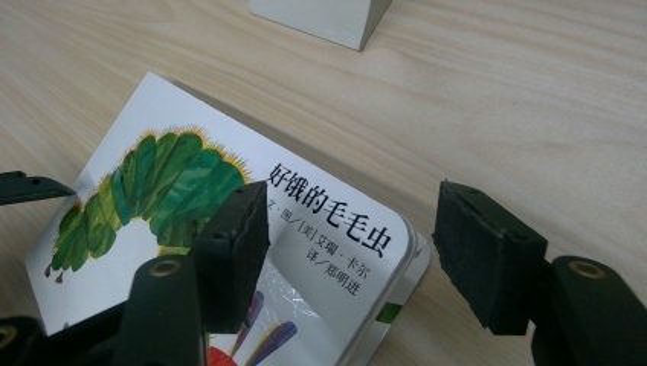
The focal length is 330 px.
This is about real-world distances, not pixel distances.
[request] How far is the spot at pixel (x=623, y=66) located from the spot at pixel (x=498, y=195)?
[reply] Approximately 71 mm.
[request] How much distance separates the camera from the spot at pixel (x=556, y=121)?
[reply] The camera is 135 mm from the spot at pixel (x=556, y=121).
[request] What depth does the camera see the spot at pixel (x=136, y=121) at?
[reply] 188 mm from the camera.
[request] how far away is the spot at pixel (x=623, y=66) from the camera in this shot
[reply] Around 132 mm.
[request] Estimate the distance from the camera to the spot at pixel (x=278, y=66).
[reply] Roughly 184 mm.
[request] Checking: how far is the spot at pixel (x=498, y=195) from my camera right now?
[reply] Looks like 134 mm.
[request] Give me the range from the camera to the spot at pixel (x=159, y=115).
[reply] Looks like 184 mm.
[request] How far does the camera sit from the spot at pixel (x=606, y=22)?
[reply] Around 138 mm.
